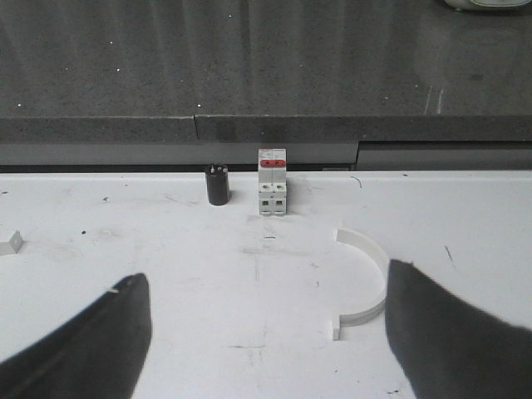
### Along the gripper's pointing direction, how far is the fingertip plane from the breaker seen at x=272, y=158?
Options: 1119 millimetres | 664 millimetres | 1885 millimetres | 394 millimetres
394 millimetres

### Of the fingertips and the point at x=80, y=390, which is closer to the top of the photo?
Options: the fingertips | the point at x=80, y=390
the fingertips

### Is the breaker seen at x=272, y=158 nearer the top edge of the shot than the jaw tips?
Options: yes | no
yes

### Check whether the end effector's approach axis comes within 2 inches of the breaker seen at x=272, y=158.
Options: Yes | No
No

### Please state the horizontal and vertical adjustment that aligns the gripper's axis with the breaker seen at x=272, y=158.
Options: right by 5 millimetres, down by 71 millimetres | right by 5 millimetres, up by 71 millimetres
right by 5 millimetres, down by 71 millimetres

